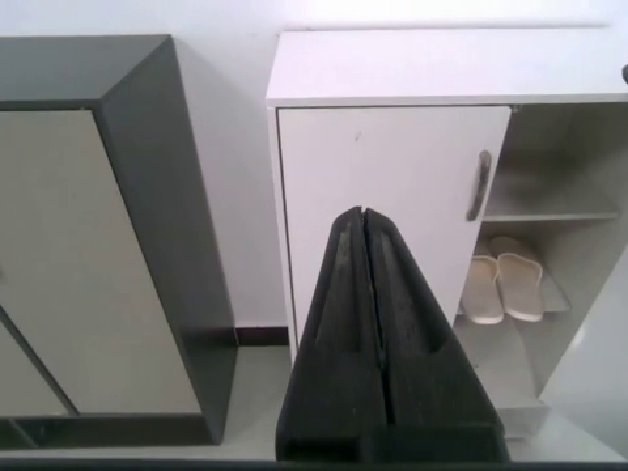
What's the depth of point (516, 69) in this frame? 50.5 cm
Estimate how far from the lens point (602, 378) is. 71.2 cm
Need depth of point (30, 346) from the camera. 71.7 cm
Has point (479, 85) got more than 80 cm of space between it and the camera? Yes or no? no
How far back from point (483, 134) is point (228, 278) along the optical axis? 53.3 cm
